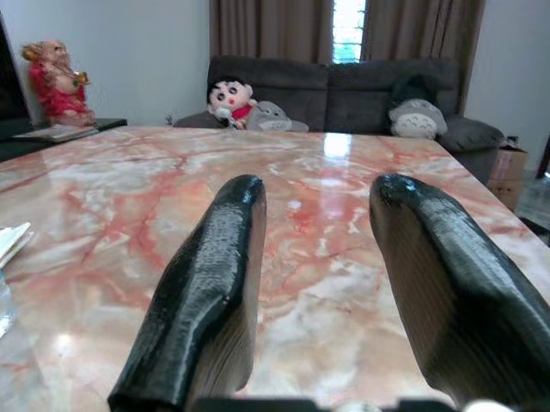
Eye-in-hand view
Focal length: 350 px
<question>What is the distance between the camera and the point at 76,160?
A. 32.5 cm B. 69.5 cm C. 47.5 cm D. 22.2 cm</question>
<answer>B</answer>
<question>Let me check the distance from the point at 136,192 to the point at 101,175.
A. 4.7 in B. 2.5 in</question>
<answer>A</answer>
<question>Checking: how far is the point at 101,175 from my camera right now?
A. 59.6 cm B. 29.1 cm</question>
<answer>A</answer>
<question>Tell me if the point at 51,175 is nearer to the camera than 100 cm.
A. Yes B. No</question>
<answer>A</answer>
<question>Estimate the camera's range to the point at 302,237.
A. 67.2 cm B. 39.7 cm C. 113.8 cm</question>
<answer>B</answer>
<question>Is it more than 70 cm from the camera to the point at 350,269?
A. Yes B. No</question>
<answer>B</answer>
